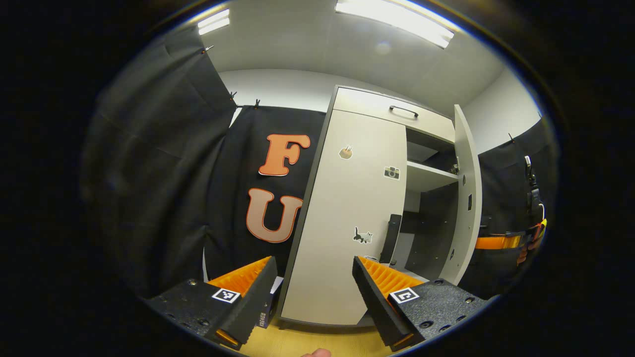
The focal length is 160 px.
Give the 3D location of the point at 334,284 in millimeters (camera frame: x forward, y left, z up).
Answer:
(339, -49, -314)

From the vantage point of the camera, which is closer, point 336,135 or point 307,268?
point 307,268

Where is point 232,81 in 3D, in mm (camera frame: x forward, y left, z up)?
(1447, 1068, 1460)

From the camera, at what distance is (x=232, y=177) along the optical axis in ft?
2.663

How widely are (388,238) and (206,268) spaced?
3.375 ft

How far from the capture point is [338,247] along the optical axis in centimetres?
36.2

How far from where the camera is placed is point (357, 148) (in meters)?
0.426

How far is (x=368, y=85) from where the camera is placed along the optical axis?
1.469m

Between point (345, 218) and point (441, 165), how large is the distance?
1.653 feet

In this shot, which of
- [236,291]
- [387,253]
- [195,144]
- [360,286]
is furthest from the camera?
[195,144]

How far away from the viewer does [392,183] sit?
39.8 centimetres

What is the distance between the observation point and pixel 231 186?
80.2cm

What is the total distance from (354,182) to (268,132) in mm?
719

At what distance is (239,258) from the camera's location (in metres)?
0.762

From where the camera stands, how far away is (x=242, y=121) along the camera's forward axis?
890mm

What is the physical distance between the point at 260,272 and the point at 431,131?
0.639 metres

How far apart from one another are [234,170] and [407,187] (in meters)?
0.904

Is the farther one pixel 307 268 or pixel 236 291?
pixel 307 268

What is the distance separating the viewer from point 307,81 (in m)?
1.390

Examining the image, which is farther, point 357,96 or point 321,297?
point 357,96

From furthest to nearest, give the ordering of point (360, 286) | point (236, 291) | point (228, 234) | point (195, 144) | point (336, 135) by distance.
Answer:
point (228, 234) → point (195, 144) → point (336, 135) → point (360, 286) → point (236, 291)

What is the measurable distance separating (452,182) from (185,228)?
117.9cm

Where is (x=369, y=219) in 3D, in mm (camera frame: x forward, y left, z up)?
(376, -135, -109)
